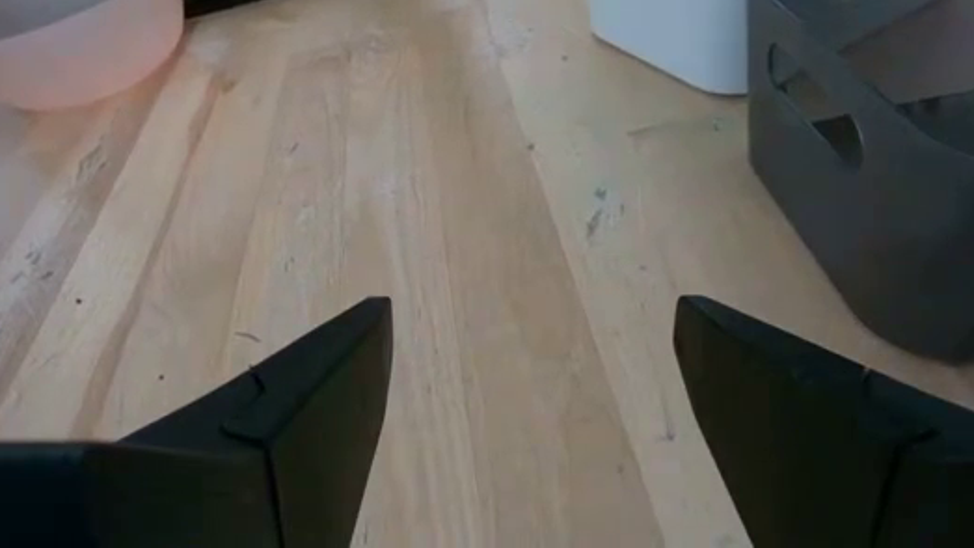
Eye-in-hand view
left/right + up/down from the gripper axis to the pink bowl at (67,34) left by 0.279 meters, up by 0.030 meters
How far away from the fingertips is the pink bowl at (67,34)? about 0.418 meters
